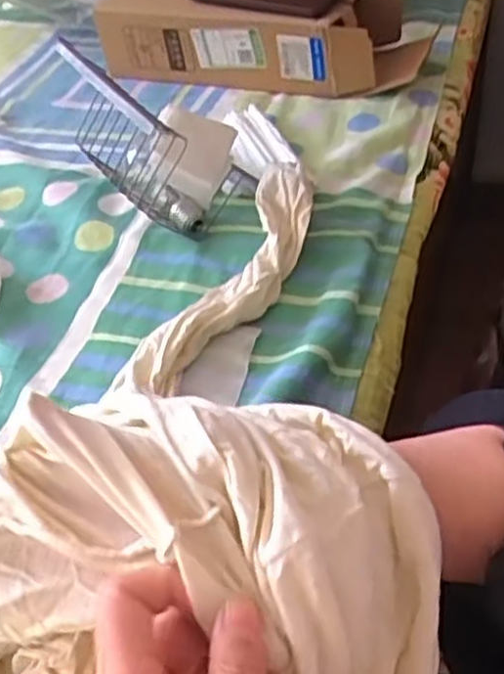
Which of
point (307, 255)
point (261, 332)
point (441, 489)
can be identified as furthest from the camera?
point (307, 255)

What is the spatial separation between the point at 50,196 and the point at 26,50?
376 millimetres

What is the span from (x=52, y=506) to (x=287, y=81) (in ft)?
2.08

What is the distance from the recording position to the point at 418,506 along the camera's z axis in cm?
32.0

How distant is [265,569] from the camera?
282 millimetres

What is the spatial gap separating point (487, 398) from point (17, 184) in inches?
19.16

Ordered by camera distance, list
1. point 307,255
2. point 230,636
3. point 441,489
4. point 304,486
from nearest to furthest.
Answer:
1. point 230,636
2. point 304,486
3. point 441,489
4. point 307,255

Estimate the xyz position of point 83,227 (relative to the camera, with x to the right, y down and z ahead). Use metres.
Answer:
(-0.147, -0.095, 0.673)

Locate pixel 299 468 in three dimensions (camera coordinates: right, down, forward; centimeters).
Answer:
(1.9, 5.1, 31.0)

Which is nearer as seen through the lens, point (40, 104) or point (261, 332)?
point (261, 332)

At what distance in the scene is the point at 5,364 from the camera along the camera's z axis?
56.2cm

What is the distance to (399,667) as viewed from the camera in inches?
12.88

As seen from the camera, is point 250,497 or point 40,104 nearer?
point 250,497

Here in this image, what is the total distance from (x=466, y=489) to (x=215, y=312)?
0.864 ft

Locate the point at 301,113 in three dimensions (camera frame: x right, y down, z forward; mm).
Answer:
(52, -235, 815)

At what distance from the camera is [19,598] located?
0.31 m

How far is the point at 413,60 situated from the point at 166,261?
1.400 ft

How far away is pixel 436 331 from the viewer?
50.35 inches

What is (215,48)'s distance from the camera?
83.3 cm

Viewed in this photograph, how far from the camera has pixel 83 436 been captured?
0.976 ft

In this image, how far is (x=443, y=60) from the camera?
859 mm

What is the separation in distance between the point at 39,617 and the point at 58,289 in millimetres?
357

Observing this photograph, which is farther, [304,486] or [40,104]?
[40,104]
